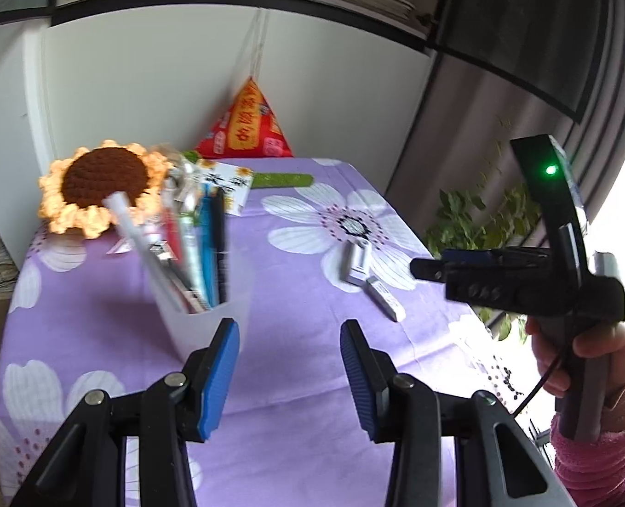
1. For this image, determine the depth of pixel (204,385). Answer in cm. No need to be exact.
7cm
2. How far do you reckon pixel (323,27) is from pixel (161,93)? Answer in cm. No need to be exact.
42cm
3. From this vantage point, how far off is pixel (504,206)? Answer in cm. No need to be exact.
63cm
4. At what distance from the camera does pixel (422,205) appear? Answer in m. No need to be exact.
0.94m
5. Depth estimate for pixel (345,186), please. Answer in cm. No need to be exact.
51cm
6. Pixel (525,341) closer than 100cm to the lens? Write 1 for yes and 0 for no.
1
